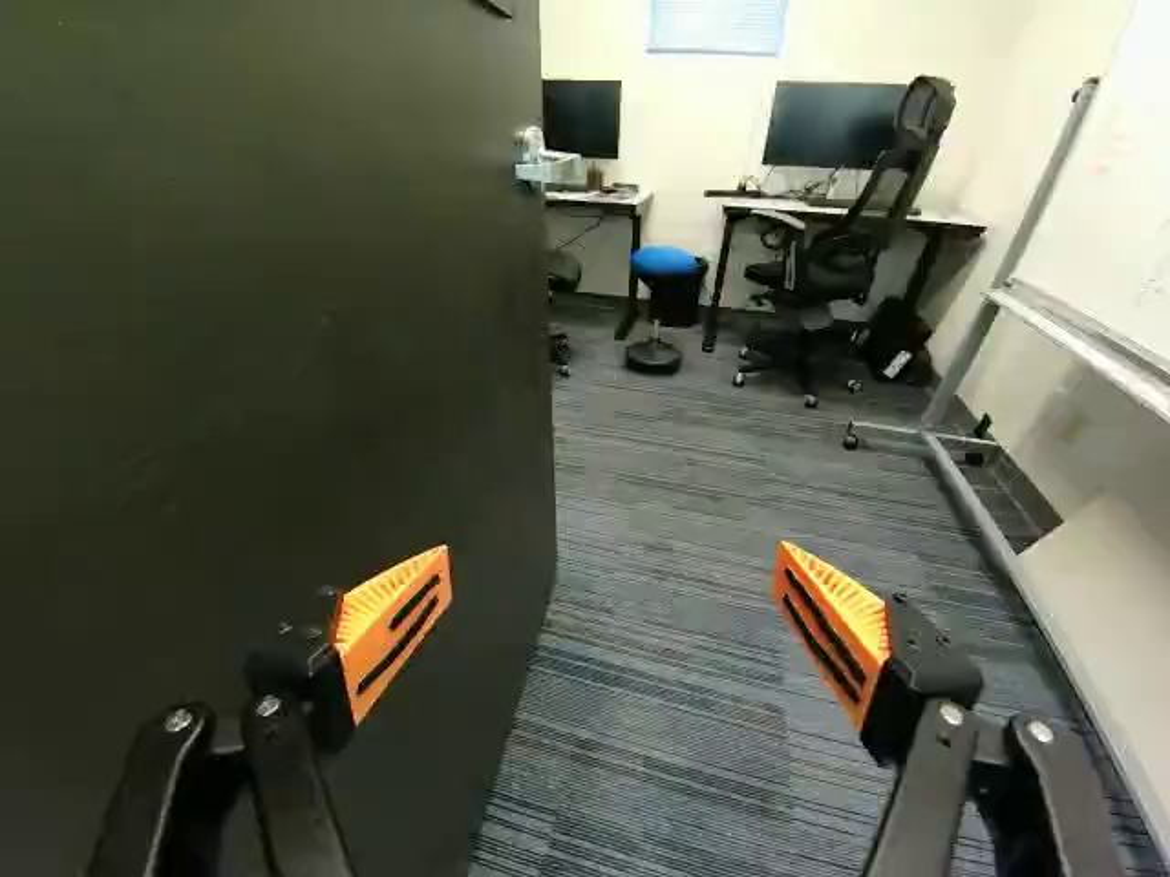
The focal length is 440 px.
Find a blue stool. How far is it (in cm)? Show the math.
Position in the image: (671, 273)
Edges: (662, 373), (670, 248)
Size in pixels = sqrt((670 - 662)^2 + (373 - 248)^2) = 125 px
Actual size ≈ 62.0 cm
Distance = focal length * actual size / size in pixels = 440 * 62.0 / 125 = 218.2 cm
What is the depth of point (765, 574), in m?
1.305
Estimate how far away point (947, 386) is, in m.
1.657
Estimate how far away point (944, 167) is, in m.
2.320
